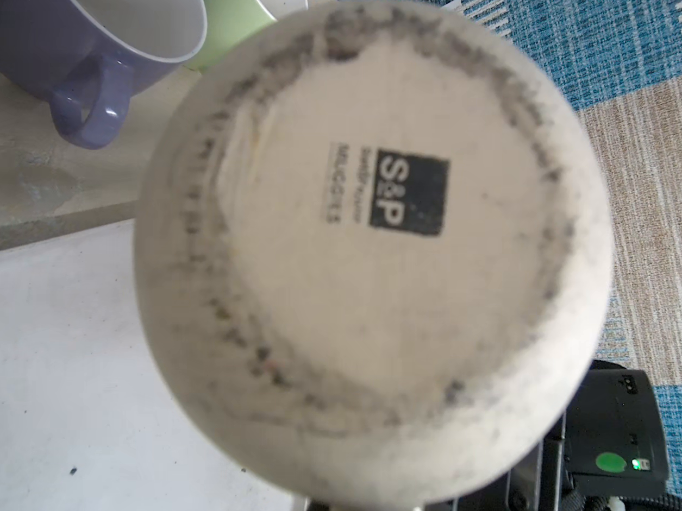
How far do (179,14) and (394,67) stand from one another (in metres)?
0.226

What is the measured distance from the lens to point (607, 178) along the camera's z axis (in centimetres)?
48.7

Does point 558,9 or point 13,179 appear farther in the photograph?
point 558,9

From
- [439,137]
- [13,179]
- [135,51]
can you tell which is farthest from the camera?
[13,179]

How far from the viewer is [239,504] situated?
0.292 m

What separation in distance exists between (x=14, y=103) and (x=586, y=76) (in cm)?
61.1

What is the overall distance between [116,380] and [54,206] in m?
0.102

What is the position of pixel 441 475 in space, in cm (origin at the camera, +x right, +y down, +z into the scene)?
(1.7, 3.4, 6.1)

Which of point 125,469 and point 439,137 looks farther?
point 125,469

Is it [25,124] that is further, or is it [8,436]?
[25,124]

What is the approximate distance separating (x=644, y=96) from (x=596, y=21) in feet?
0.385

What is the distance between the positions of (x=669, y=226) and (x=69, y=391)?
65.6cm

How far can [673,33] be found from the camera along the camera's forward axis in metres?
0.417

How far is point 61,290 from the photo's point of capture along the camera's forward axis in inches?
8.72

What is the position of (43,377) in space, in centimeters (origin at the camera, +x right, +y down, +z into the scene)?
(-15.4, 5.9, 21.0)

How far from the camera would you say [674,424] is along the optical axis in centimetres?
50.4

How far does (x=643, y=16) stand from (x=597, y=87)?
9.2cm

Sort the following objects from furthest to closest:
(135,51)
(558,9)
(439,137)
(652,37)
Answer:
(558,9)
(652,37)
(135,51)
(439,137)

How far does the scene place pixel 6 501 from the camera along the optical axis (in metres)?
0.193

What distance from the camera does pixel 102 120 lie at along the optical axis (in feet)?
0.624

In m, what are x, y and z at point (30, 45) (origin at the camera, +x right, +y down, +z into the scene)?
(-0.152, -0.098, 0.192)

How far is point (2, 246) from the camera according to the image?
207 mm

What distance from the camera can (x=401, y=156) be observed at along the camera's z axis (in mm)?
59
